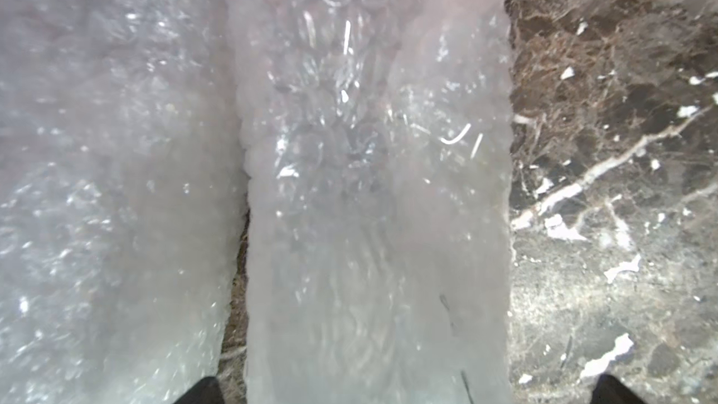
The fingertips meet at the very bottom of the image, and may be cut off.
From the lens, the bubble wrap near (63, 222) is about 9.9 cm away.
Compared with the fingertips, the bubble wrap near (63, 222) sits off to the side by 9.0 cm to the left.
